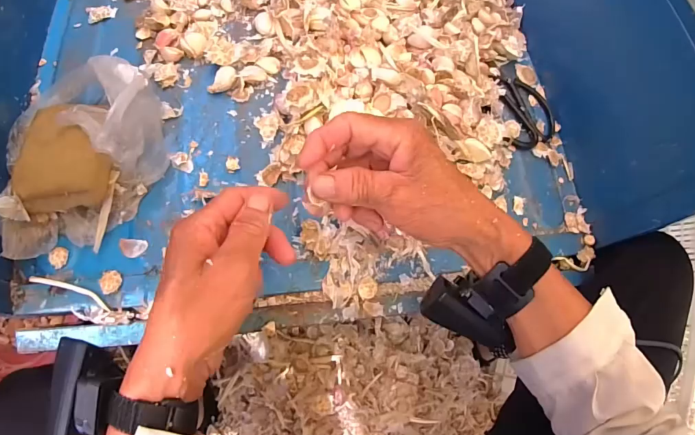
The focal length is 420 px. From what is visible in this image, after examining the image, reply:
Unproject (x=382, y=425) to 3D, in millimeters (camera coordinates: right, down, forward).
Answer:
(43, 238, 444)

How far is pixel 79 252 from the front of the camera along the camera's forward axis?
0.31 meters

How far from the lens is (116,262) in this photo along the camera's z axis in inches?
12.54

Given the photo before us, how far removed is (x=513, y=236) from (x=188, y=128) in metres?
0.29

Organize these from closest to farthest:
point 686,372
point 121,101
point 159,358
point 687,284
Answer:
point 159,358, point 121,101, point 687,284, point 686,372

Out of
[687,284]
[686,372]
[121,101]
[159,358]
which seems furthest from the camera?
[686,372]

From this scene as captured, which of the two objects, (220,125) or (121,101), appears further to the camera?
(220,125)

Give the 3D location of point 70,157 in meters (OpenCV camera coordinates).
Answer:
(-0.218, -0.051, 0.280)

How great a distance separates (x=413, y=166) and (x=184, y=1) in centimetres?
32.3

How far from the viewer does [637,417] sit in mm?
218

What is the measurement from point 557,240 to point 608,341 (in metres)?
0.19

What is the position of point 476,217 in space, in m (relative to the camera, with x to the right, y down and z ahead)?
(0.081, 0.000, 0.258)

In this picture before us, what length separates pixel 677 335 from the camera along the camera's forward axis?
0.32 metres

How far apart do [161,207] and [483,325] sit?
282 mm

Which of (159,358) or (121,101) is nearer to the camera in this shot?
(159,358)

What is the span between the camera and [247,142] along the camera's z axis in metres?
0.38

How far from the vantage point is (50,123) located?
0.980 feet

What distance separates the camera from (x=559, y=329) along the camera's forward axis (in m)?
0.26

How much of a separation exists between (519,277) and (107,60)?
0.36m

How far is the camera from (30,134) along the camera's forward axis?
29.8 centimetres

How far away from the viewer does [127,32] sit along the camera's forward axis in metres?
0.39

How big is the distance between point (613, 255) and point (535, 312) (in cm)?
21.3

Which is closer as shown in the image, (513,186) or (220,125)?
(220,125)
